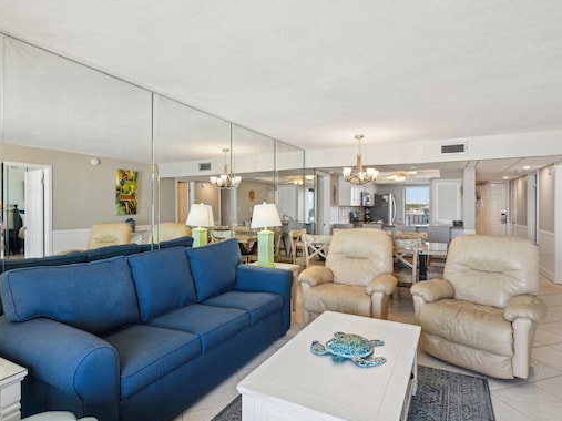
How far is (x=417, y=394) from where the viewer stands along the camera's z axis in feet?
7.21

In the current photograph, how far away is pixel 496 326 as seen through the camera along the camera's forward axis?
7.71 feet

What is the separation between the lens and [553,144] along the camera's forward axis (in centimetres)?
458

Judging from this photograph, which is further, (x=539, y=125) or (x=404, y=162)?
(x=404, y=162)

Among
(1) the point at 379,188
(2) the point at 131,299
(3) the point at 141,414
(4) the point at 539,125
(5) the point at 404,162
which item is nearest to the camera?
(3) the point at 141,414

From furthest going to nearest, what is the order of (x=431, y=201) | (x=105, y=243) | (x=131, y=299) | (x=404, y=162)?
(x=431, y=201), (x=404, y=162), (x=105, y=243), (x=131, y=299)

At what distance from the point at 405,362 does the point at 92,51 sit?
280 cm

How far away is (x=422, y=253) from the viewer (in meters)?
3.94

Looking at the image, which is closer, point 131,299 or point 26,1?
point 26,1

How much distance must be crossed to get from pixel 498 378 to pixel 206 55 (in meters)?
3.12

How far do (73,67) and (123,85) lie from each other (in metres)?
0.41

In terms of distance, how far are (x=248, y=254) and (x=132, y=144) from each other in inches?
81.8

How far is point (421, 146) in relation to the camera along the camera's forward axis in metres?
5.40

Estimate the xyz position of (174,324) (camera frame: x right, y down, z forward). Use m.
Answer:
(-0.72, 0.77, 2.23)

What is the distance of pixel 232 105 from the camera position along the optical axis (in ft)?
11.7

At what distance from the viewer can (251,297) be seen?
9.52 feet

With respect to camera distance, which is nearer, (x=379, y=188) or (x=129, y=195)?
(x=129, y=195)

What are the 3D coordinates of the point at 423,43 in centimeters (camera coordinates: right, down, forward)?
(93, -109, 219)

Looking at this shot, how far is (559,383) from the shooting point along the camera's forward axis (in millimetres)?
2370

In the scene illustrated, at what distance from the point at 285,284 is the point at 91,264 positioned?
5.48 ft

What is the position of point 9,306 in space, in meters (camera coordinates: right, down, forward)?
(-1.39, 0.49, 1.69)

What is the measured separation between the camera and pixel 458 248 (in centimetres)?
311

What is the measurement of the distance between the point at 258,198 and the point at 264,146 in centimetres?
89
